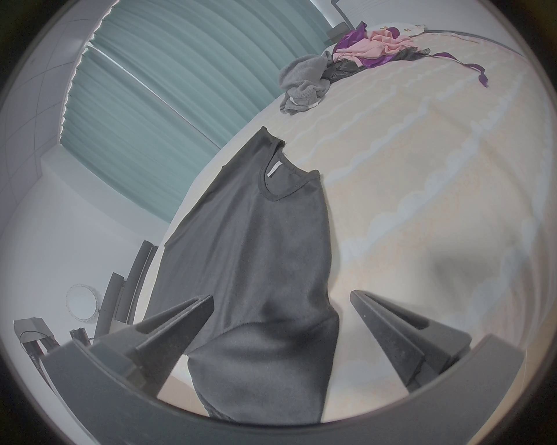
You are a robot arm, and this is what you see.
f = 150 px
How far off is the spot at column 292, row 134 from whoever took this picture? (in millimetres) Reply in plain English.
Relative to the camera, the spot at column 292, row 134 sits at a depth of 280 millimetres.
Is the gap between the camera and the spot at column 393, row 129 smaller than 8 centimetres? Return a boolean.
False
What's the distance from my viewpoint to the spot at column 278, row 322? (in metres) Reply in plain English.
Looking through the camera, the spot at column 278, row 322 is about 0.10 metres away.
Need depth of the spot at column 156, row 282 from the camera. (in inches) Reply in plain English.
The spot at column 156, row 282 is at a depth of 16 inches.
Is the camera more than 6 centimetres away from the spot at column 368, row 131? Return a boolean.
True
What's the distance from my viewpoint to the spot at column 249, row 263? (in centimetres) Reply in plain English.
From the viewpoint of this photo, the spot at column 249, row 263 is 16 centimetres away.
